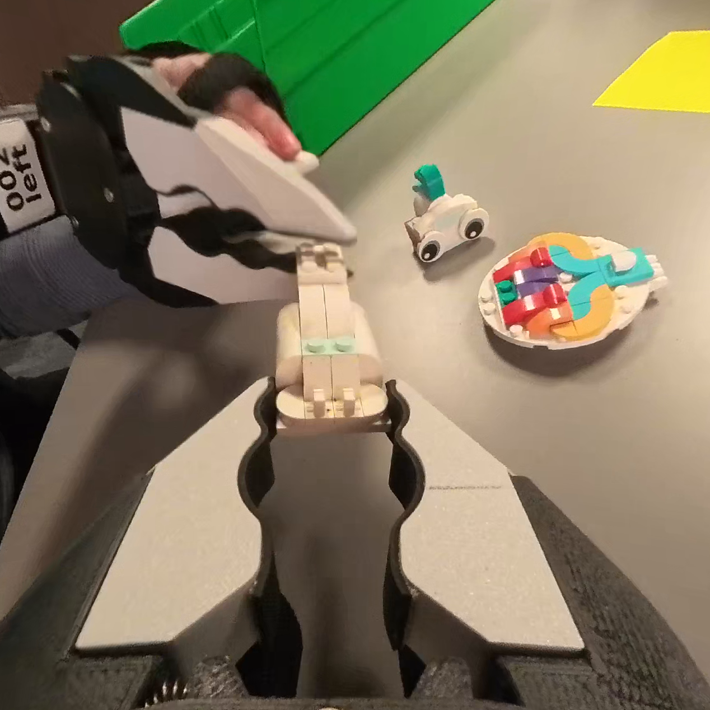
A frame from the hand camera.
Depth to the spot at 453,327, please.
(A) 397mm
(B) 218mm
B
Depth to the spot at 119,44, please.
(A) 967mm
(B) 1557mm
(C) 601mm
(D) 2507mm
D
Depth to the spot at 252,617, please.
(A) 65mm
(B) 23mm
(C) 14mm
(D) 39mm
A
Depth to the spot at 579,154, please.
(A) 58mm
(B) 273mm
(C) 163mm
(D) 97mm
B
